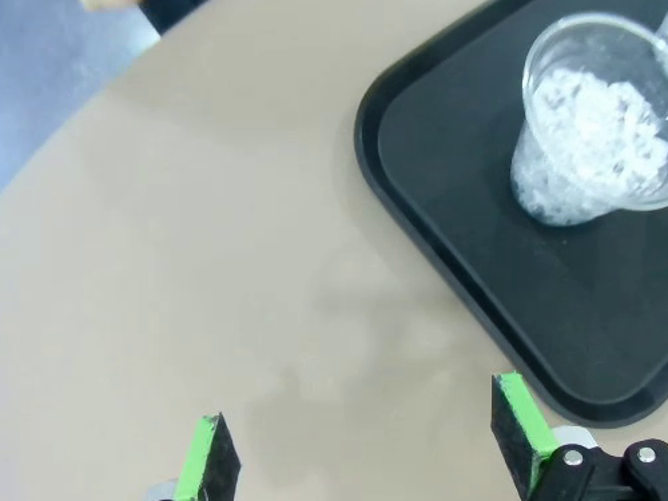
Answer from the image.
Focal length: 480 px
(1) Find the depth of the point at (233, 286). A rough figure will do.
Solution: 30 cm
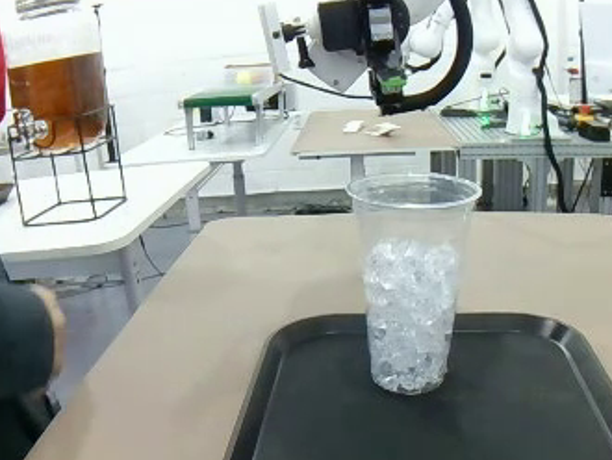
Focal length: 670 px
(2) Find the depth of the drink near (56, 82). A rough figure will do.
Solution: 99 cm
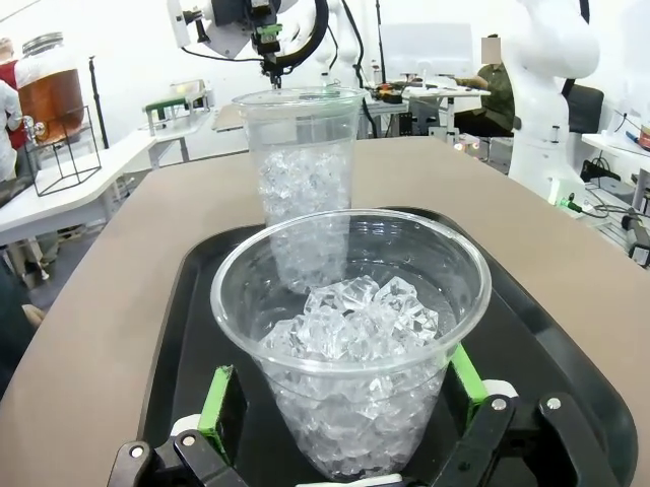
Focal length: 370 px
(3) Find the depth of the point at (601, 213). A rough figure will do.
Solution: 65 cm
